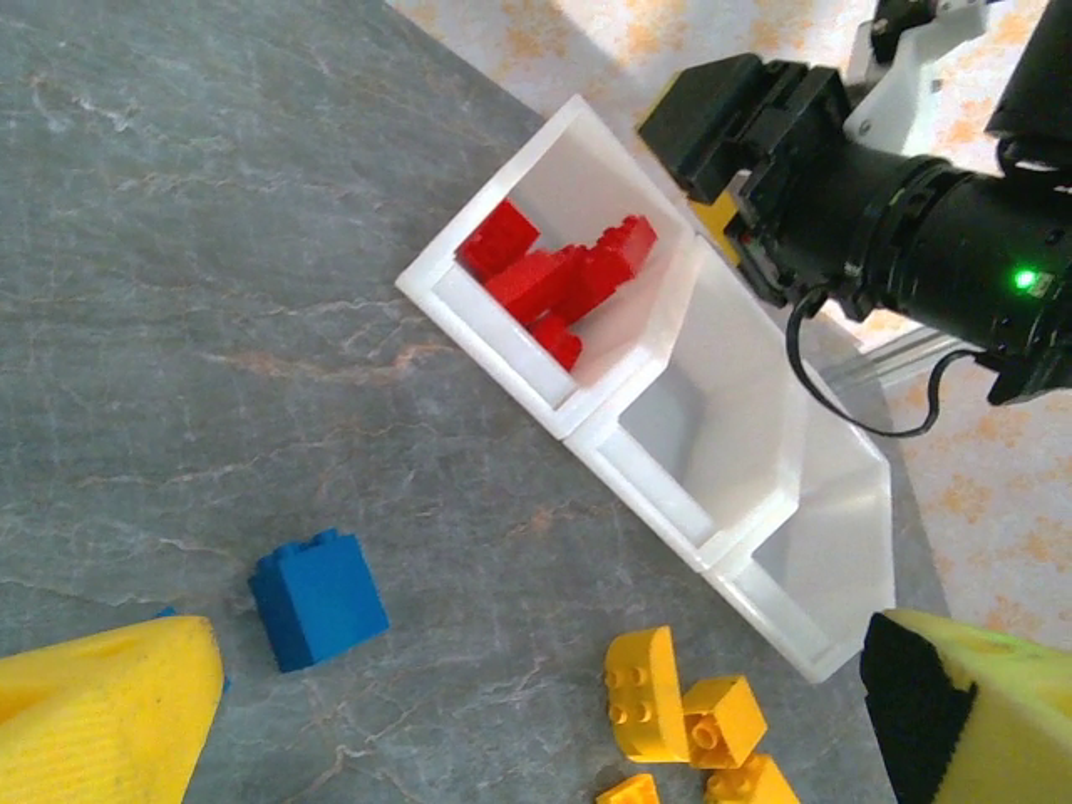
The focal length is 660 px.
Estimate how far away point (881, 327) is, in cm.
82.7
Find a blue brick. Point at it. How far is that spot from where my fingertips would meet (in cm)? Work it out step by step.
Where the fingertips would meet: pixel (536, 647), depth ~ 9.4 cm
Blue brick: pixel (314, 587), depth ~ 23.4 cm
Ahead = object depth - fingertip depth = 23.4 - 9.4 = 14.0 cm
Right of the fingertips ~ -7.7 cm
Down from the fingertips ~ 3.1 cm
Straight-line distance = sqrt(ahead**2 + right**2 + down**2) = sqrt(14.0**2 + (-7.7)**2 + 3.1**2) = 16.3 cm
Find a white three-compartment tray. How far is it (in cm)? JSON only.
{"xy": [682, 406], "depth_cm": 49.0}
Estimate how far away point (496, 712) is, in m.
0.30
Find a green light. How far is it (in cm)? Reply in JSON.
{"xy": [1025, 277], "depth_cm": 20.7}
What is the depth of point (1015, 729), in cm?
6.3
